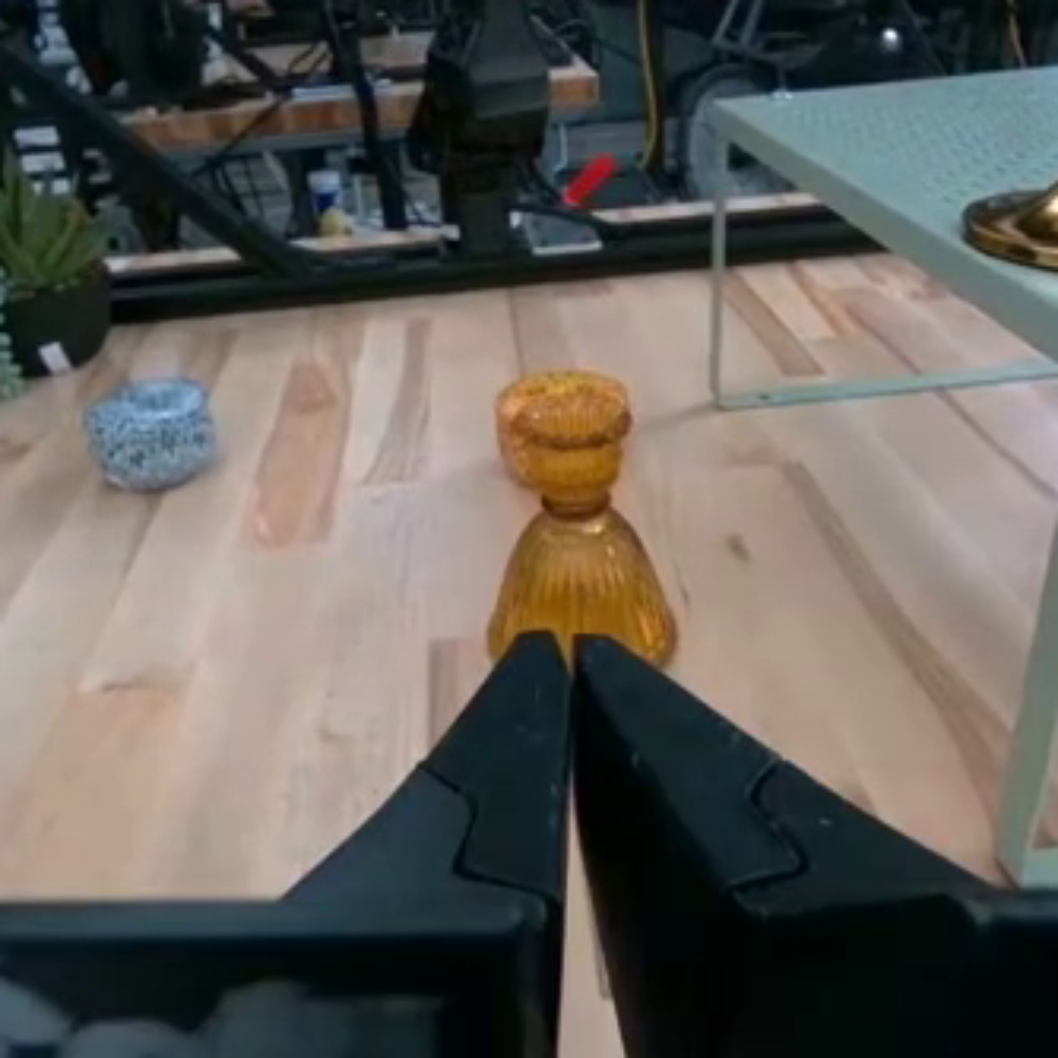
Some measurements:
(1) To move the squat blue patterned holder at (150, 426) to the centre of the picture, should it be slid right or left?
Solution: right
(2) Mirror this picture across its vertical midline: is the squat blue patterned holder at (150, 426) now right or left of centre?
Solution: right
